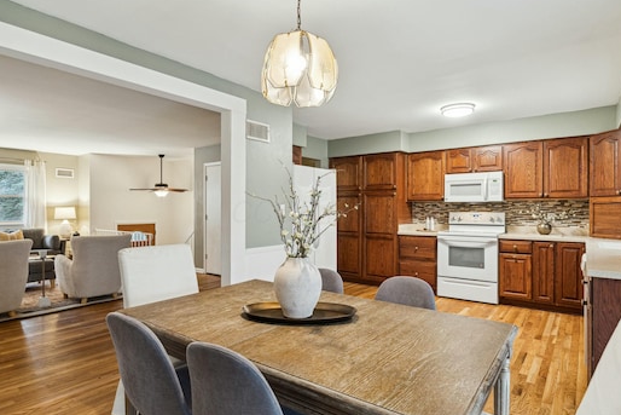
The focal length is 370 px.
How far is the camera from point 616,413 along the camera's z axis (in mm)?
802

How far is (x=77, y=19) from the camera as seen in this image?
2361 mm

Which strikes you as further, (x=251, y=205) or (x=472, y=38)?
(x=251, y=205)

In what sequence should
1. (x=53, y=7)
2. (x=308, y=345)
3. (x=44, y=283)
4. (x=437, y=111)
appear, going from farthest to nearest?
1. (x=44, y=283)
2. (x=437, y=111)
3. (x=53, y=7)
4. (x=308, y=345)

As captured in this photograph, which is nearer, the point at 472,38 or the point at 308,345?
the point at 308,345

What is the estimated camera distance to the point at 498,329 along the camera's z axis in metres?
1.46

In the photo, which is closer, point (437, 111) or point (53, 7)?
point (53, 7)

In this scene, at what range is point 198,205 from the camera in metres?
7.11

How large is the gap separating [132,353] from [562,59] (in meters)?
3.56

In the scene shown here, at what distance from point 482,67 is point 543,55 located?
0.43 meters

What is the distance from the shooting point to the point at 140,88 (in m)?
2.81

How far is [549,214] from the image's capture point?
4.91 m

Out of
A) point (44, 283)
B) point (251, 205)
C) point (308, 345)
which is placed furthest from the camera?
point (44, 283)

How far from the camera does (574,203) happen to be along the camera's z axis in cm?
474

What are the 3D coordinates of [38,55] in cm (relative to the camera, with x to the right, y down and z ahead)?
(-165, -92, 222)

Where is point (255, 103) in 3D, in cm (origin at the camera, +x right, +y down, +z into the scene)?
(-55, -104, 370)

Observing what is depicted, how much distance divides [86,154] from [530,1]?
8324 millimetres

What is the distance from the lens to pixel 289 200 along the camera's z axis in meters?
4.18

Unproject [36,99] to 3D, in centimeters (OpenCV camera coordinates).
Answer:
(-300, -118, 403)

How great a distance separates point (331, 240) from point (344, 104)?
2.07 meters

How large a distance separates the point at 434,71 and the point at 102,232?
23.4ft

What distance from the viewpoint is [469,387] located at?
1007mm

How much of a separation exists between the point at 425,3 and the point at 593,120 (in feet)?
11.3
